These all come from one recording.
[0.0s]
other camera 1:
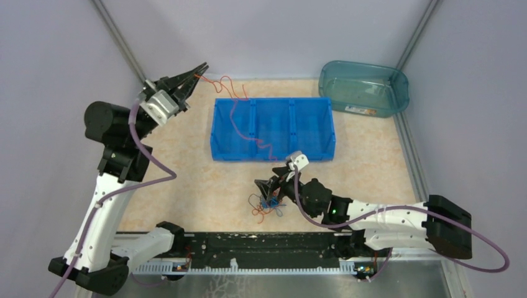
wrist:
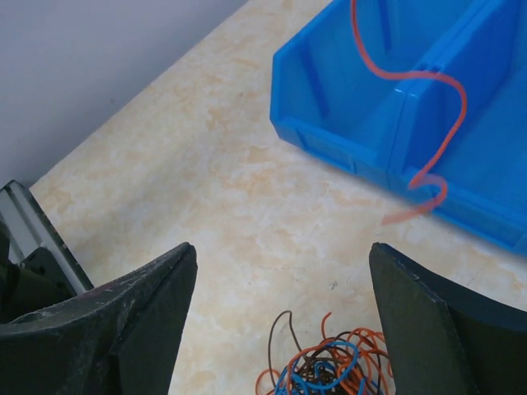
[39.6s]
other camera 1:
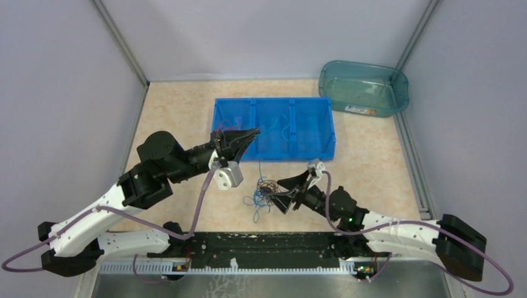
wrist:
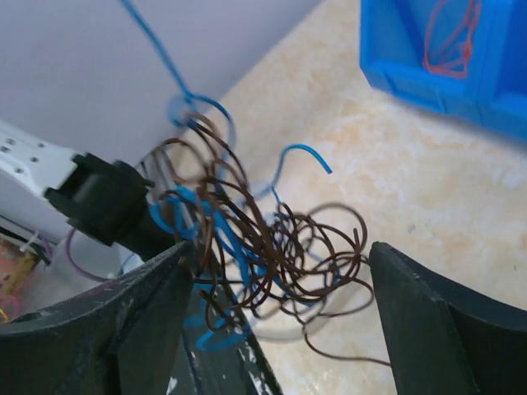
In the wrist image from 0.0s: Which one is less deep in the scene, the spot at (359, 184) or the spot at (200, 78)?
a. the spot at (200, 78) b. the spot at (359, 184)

b. the spot at (359, 184)

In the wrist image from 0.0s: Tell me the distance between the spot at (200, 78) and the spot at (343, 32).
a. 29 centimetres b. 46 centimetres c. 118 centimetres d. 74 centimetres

a. 29 centimetres

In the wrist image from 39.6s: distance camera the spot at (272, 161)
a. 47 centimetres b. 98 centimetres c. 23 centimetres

a. 47 centimetres

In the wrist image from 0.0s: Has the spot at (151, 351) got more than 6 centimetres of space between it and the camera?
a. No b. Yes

b. Yes

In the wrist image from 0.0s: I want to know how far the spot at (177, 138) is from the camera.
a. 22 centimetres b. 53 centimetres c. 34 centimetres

b. 53 centimetres

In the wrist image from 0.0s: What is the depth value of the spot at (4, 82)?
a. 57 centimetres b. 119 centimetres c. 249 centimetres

a. 57 centimetres

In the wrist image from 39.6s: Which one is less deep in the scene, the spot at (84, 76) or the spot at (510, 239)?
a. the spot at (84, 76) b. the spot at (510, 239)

b. the spot at (510, 239)

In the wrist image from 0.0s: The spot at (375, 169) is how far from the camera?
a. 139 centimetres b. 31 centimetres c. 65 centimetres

b. 31 centimetres

